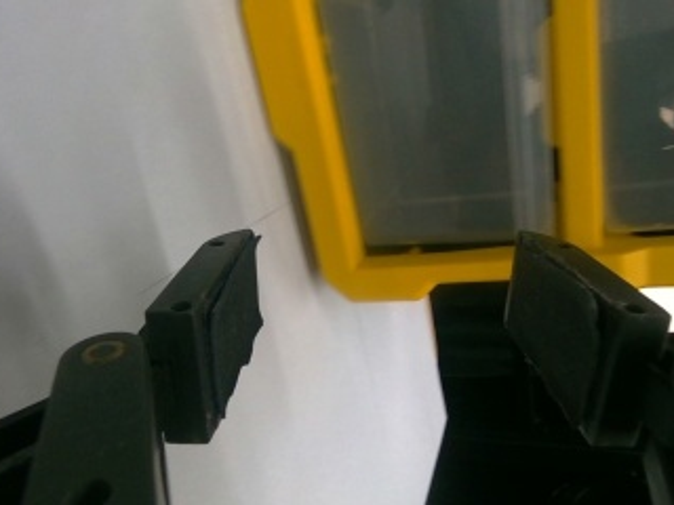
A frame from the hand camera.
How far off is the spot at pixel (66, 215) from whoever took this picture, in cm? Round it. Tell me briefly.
About 11 centimeters from the camera.

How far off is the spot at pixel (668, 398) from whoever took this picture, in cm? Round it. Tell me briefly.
About 7 centimeters from the camera.

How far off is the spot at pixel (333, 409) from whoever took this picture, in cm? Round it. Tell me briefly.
About 23 centimeters from the camera.

